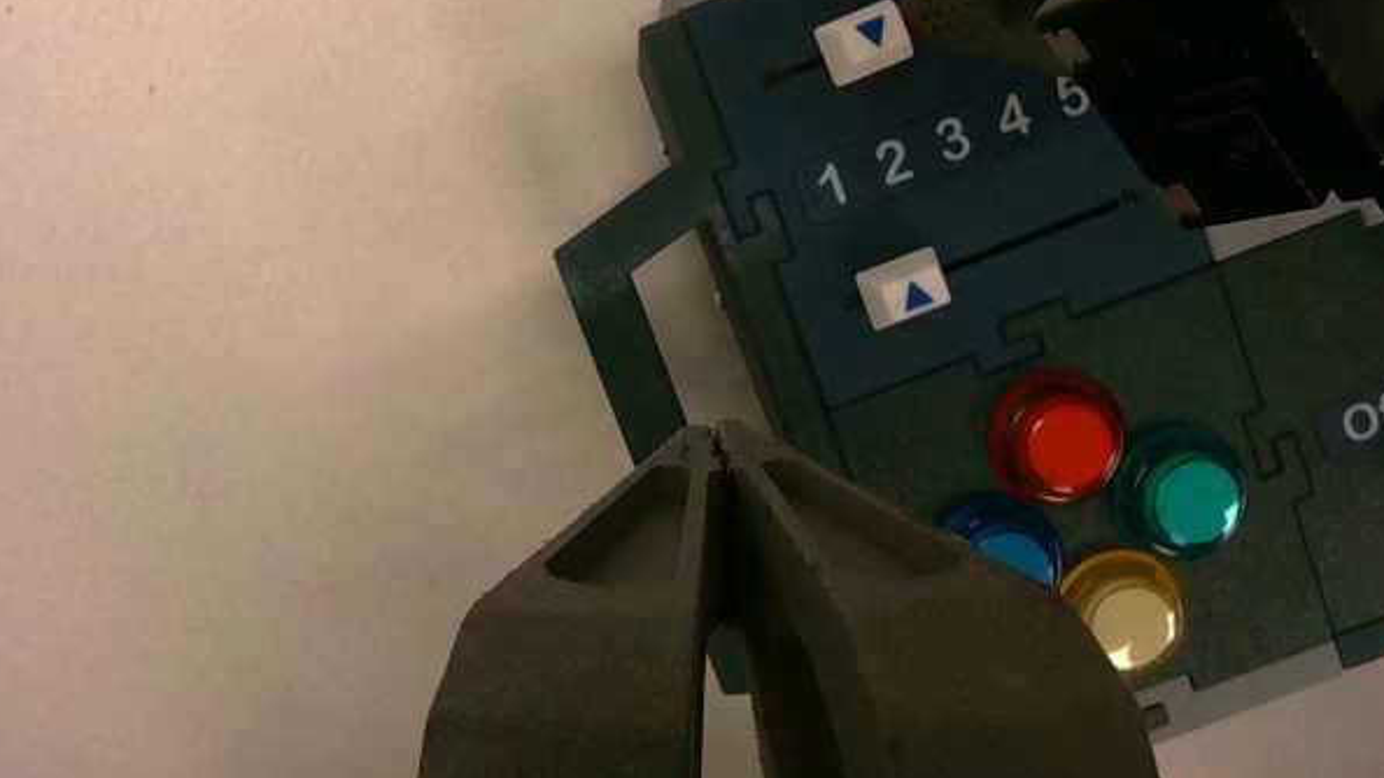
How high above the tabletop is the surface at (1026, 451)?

0.093 metres

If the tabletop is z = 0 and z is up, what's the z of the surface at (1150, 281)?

0.086 metres

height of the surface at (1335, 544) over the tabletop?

0.085 metres

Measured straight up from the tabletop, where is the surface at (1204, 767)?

0.000 metres

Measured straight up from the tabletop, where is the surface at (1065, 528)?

0.086 metres

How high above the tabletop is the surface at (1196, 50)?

0.211 metres

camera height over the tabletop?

0.320 metres

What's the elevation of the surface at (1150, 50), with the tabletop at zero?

0.207 metres

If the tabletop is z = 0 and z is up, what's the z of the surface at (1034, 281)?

0.086 metres

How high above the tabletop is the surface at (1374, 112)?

0.217 metres

